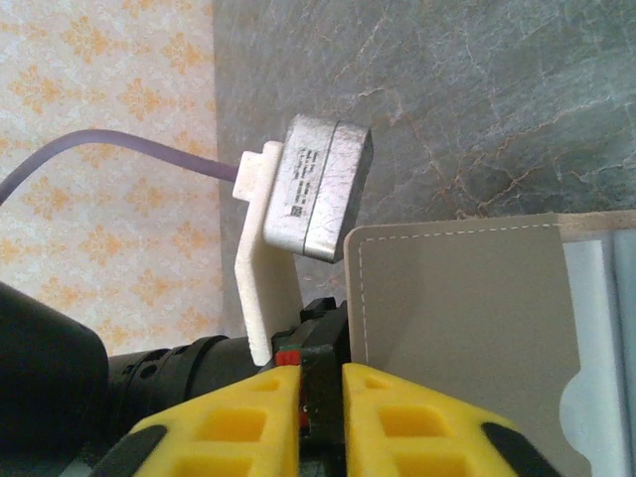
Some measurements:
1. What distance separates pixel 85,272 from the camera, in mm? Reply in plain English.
Looks like 572mm.
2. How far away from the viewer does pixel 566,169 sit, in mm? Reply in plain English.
Roughly 128mm.
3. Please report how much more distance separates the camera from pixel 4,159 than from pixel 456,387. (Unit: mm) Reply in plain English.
That's about 419mm.
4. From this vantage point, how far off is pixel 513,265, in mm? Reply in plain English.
About 91mm.
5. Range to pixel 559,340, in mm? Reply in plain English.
Somewhere near 94mm.
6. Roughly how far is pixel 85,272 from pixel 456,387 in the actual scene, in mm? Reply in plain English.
approx 615mm
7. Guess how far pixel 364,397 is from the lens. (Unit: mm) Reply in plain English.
The depth is 73mm.
